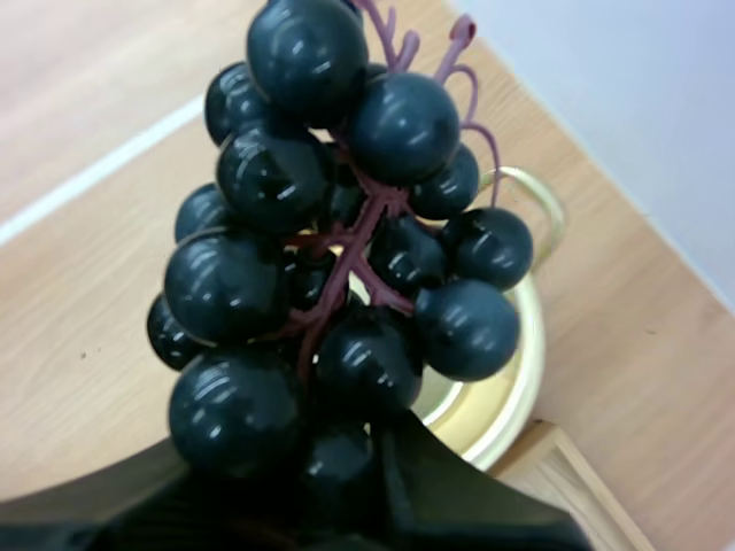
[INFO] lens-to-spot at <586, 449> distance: 277 millimeters.
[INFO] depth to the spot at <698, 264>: 297 millimeters.
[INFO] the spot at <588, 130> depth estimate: 308 millimeters.
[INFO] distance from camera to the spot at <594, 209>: 308 millimeters.
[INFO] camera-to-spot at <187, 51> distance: 327 millimeters.
